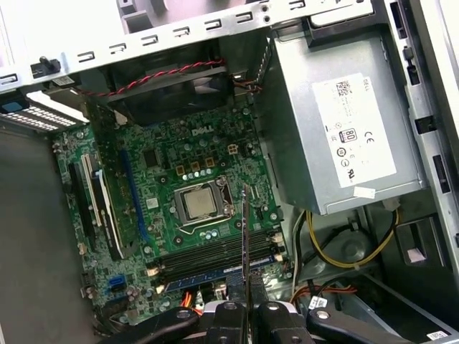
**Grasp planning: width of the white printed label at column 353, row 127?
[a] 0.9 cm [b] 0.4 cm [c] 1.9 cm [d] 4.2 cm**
[d]

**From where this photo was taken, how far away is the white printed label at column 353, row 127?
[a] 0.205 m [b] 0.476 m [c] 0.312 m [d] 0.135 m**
[a]

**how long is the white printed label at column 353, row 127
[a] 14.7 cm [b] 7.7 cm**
[b]

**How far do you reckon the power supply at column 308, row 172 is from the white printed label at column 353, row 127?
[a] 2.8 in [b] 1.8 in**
[b]

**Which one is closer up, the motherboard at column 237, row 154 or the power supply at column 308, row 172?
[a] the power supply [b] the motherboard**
[a]

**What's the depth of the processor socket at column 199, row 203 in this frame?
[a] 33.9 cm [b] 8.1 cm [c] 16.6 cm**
[a]

